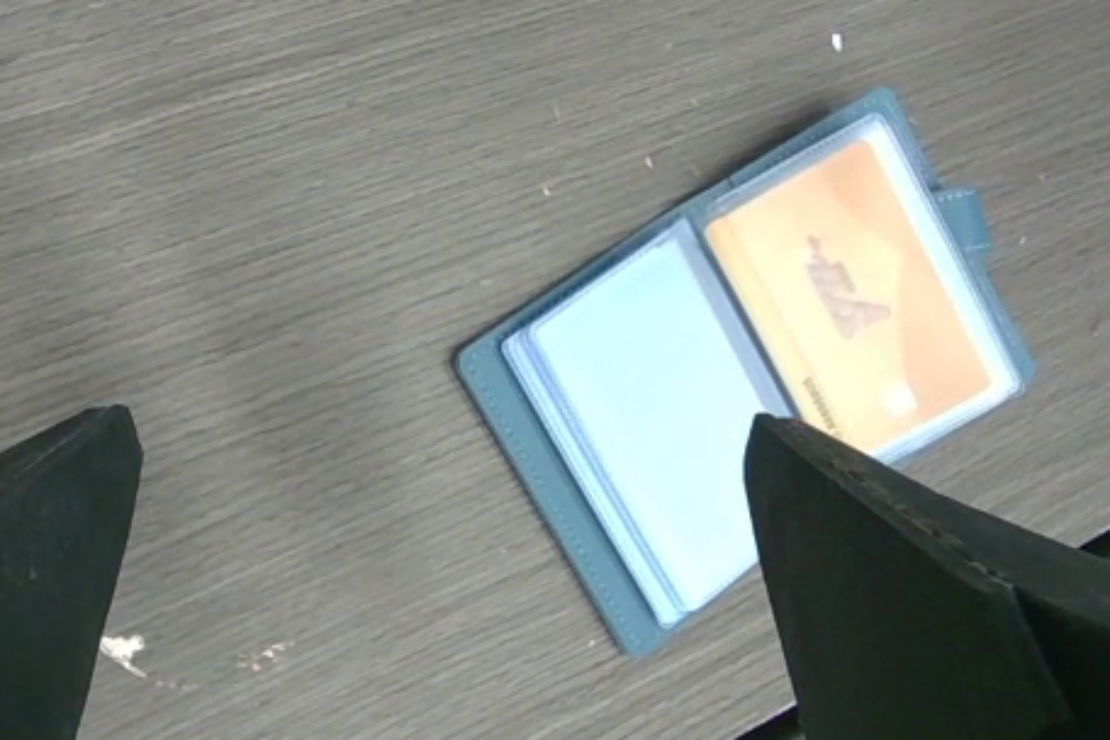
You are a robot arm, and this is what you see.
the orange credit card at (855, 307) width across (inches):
2.2
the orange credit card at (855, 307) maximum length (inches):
3.5
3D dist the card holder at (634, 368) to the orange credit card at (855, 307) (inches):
2.8
